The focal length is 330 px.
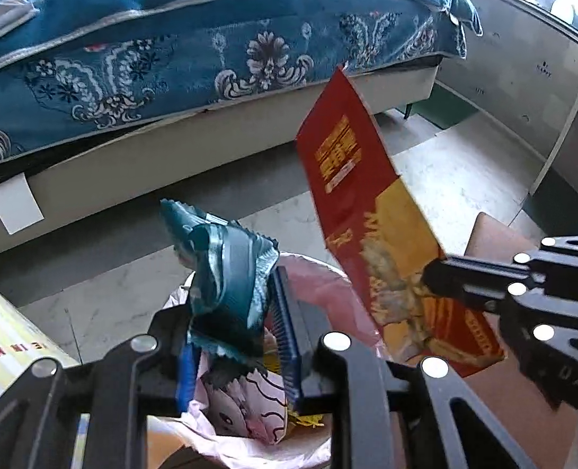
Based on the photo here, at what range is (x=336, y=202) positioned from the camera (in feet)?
0.652

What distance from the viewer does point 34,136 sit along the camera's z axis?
369 mm

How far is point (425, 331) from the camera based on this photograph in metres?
0.162

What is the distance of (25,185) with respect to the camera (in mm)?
417

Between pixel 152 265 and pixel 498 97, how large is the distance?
1.682m

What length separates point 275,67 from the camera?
1.854 feet

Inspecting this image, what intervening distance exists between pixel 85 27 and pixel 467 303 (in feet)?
1.619

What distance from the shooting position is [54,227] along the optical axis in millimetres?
527

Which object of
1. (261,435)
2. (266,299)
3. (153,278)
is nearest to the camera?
(266,299)

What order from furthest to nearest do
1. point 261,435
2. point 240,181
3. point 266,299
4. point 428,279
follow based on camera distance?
1. point 240,181
2. point 261,435
3. point 428,279
4. point 266,299

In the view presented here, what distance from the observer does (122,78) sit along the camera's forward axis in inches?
15.76

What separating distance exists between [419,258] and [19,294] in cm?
80.2

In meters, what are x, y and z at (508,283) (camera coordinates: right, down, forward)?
(0.096, 0.023, 0.118)

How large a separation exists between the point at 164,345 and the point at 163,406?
1.7cm

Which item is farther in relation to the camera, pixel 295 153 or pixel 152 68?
pixel 295 153

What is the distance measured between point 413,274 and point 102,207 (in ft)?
2.007

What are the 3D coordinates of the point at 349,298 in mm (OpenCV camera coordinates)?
(75, 77, 388)

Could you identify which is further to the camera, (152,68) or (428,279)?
(152,68)

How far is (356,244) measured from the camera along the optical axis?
0.621 feet

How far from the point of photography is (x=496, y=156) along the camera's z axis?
3.790 ft

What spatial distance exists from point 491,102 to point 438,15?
0.849 metres

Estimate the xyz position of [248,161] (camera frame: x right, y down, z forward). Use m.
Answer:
(-0.117, -0.214, 0.931)

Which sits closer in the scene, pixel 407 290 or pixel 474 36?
pixel 407 290
